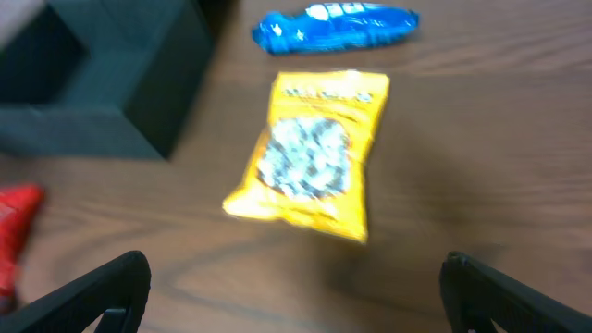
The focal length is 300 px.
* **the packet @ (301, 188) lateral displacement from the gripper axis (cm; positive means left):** -0.5
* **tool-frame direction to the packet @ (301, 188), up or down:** down
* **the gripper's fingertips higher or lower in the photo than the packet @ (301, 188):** lower
